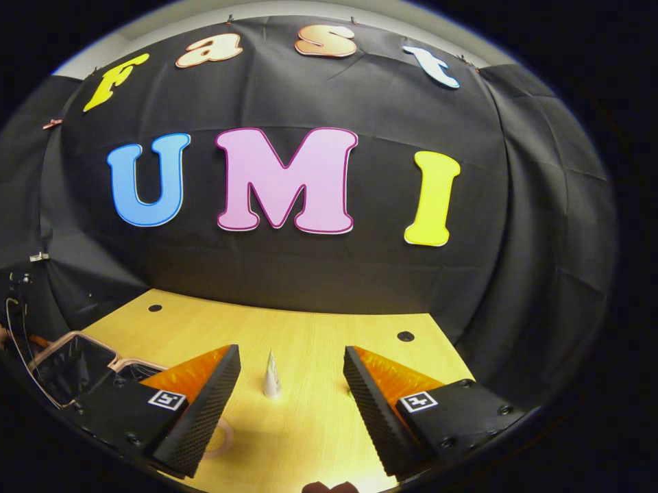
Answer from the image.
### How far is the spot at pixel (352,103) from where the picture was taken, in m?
about 0.452 meters

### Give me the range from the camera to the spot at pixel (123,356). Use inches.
about 12.2 inches

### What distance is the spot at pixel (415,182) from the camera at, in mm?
about 535 millimeters

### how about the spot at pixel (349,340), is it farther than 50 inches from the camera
no

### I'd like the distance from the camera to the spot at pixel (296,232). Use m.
about 0.560 meters

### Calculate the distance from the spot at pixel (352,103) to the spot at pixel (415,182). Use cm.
about 28.9 centimeters

